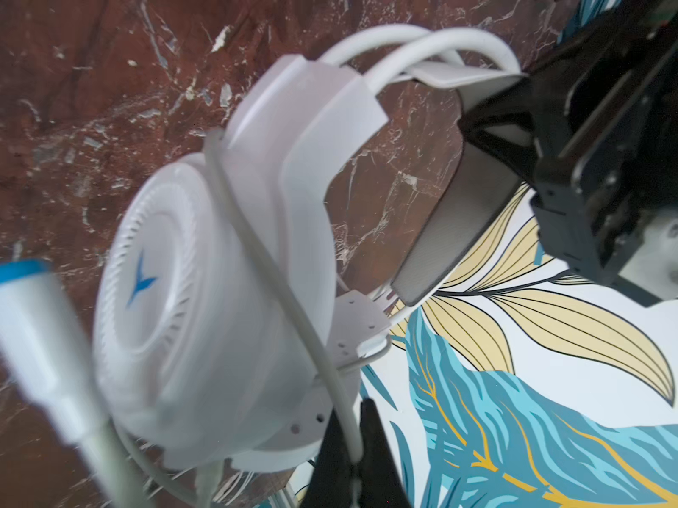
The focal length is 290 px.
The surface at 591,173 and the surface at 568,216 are 0.015 m apart.
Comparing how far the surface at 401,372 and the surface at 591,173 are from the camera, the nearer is the surface at 591,173.
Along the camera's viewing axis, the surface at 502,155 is 0.153 m out.
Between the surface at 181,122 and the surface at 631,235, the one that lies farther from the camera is the surface at 181,122.
